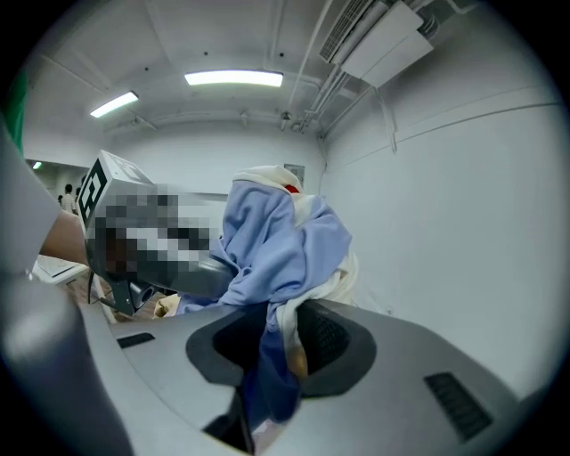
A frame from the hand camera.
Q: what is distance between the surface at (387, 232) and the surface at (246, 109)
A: ~2.98m
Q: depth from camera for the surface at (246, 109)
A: ~1.93m
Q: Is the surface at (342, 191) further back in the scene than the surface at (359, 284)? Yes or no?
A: yes
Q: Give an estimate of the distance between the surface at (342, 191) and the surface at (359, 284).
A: ~1.50m
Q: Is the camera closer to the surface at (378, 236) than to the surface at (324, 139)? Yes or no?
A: yes
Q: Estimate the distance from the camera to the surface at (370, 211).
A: ~1.53m
